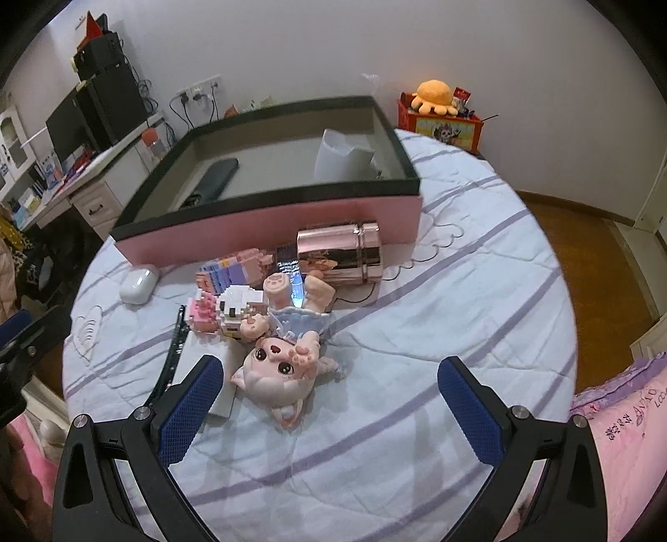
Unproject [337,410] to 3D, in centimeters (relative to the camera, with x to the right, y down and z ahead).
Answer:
(0.5, 7.1, 13.4)

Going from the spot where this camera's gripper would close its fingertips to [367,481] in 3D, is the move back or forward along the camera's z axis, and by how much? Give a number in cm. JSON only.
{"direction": "back", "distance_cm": 2.2}

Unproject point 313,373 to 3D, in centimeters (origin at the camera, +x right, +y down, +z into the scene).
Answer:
(-0.8, 4.6, 13.0)

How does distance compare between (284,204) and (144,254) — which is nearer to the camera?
(284,204)

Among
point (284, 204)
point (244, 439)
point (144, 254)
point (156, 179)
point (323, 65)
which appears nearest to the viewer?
point (244, 439)

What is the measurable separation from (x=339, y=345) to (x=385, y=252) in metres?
0.08

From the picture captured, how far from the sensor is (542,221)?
1.14 meters

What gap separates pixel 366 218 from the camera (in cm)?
17.9

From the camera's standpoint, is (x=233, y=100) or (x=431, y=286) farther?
(x=233, y=100)

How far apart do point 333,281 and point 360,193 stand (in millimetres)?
62

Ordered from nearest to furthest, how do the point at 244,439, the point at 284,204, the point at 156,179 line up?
the point at 244,439 → the point at 284,204 → the point at 156,179

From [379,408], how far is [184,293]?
0.18 meters

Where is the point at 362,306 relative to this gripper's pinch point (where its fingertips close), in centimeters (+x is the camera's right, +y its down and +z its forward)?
(2.2, -2.3, 4.2)

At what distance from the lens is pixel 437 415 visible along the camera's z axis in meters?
0.12

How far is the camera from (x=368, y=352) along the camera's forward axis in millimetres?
153

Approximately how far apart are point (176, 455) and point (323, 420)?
3.50 inches

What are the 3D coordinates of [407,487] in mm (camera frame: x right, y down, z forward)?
(42, 108, 102)

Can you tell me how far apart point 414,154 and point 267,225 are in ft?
0.69

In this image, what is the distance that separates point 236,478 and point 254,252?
14.9cm

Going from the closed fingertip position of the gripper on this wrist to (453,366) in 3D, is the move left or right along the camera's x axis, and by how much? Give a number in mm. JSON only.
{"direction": "right", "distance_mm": 51}

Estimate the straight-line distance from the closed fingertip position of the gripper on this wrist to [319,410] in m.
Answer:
0.04

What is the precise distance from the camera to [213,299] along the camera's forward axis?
0.14 metres

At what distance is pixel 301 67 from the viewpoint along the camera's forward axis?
0.78m

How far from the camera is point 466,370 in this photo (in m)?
0.09

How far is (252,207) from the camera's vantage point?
171 mm

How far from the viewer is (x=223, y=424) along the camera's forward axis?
0.13 metres

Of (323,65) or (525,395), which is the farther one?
(323,65)
